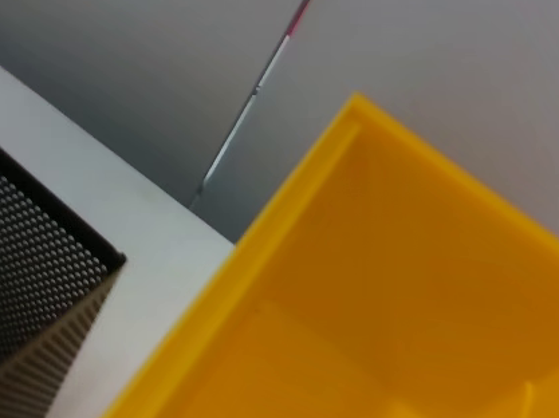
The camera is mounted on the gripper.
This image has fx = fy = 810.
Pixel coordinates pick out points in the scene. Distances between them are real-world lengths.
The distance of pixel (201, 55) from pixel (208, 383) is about 16.5 cm.
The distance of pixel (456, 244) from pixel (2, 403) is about 17.4 cm.
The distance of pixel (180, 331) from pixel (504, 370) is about 17.7 cm.
